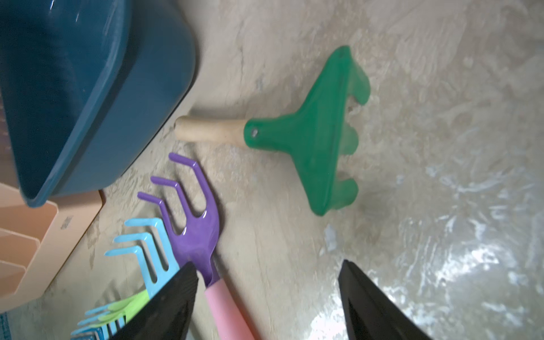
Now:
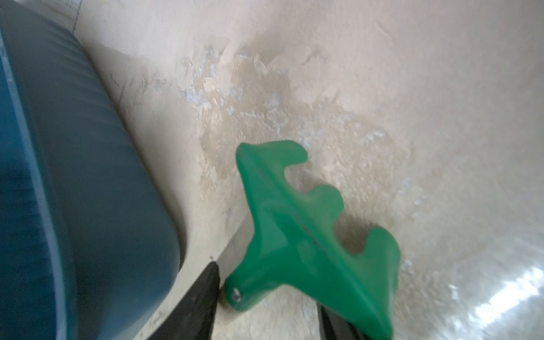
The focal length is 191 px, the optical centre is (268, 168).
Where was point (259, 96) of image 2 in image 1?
out of view
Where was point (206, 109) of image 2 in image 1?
out of view
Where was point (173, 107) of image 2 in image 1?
out of view
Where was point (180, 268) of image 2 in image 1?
[193, 85]
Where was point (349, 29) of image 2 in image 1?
out of view
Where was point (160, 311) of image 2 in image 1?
[171, 126]
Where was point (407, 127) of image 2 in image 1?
out of view
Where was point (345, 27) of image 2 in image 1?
out of view
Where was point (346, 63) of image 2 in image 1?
out of view
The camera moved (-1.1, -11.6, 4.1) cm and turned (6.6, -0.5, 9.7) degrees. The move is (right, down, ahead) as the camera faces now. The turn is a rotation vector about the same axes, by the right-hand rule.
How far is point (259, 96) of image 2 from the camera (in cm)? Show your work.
Match in image 1: out of view, so can't triangulate
Depth: about 12.2 cm
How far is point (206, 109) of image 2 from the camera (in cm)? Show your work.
Match in image 1: out of view, so can't triangulate
Depth: about 14.2 cm
